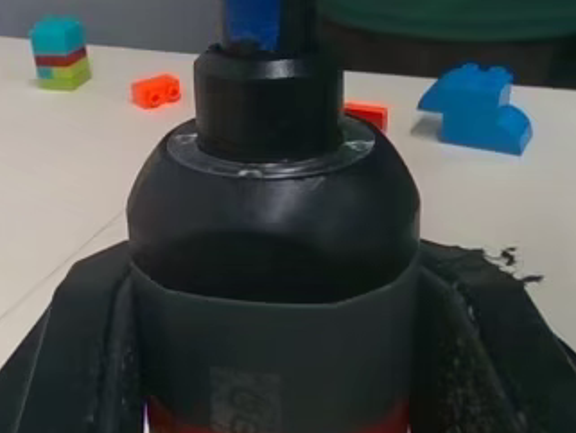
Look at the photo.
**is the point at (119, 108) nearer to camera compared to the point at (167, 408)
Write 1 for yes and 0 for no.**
0

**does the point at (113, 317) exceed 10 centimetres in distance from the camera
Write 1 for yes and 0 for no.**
0

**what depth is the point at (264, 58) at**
7.2 centimetres.

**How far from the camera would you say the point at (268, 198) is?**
7.1 centimetres.

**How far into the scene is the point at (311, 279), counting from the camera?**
7.1 centimetres.

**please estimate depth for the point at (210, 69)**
7.4 centimetres.

